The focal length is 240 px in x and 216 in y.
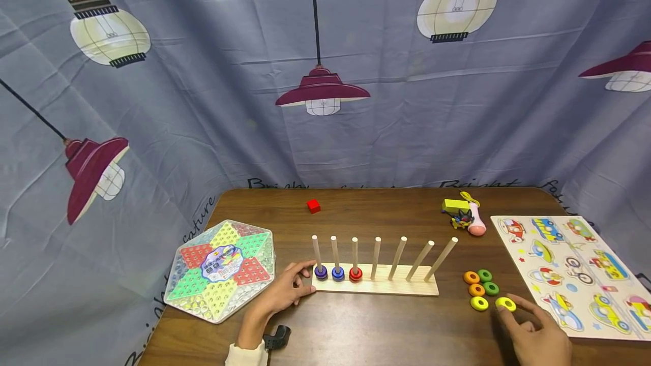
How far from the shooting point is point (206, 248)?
25.41 inches

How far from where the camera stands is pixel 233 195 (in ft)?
2.540

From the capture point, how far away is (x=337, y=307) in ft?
1.714

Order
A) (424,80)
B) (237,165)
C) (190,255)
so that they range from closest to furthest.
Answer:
(424,80)
(190,255)
(237,165)

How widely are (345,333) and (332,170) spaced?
0.442m

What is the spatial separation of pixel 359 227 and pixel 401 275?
6.79 inches

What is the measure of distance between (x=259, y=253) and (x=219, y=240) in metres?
0.127

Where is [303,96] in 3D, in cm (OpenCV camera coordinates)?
(-3.6, -20.7, 51.3)

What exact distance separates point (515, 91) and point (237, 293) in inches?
30.96

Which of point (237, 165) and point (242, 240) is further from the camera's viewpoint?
point (237, 165)

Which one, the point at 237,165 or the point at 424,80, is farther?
the point at 237,165

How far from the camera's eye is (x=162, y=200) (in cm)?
53.8

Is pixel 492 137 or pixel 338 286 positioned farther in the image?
pixel 492 137

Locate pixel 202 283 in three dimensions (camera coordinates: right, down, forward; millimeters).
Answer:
(-280, 265, 571)

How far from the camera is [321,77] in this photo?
1.610 ft

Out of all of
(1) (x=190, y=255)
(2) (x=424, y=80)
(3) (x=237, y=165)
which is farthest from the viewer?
(3) (x=237, y=165)

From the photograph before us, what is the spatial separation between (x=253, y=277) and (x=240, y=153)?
0.372 m

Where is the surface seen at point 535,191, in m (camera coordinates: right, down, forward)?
(0.654, 0.028, 0.724)

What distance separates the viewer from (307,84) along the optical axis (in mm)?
497

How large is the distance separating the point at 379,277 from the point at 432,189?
36.3 centimetres

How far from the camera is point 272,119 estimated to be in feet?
1.865

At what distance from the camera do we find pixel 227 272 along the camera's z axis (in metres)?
0.584

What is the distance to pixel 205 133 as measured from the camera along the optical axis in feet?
2.044
